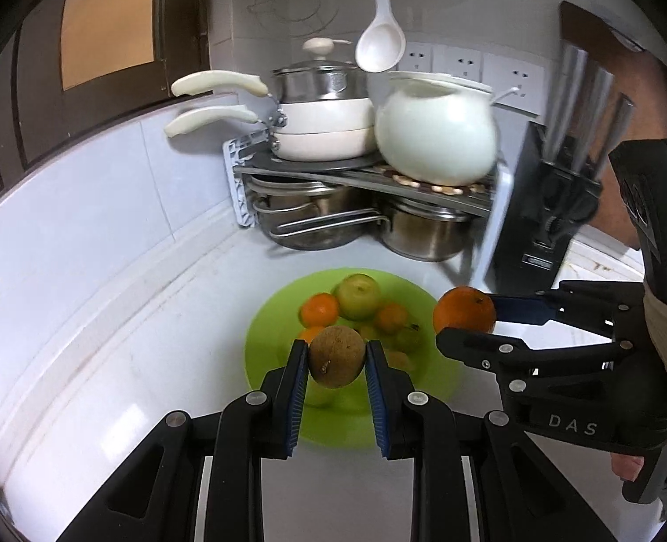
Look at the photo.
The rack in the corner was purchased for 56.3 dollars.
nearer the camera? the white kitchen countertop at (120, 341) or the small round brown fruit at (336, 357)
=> the small round brown fruit
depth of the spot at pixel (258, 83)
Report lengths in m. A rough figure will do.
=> It's 0.29 m away.
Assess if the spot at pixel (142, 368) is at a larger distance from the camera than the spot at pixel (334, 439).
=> Yep.
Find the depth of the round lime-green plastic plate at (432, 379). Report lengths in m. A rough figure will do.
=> About 0.23 m.
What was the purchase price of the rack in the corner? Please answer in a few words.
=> 56.3 dollars
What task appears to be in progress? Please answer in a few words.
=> Picking up or placing fruit
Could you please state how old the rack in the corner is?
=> Its age cannot be determined.
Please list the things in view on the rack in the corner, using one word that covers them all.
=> Cookware
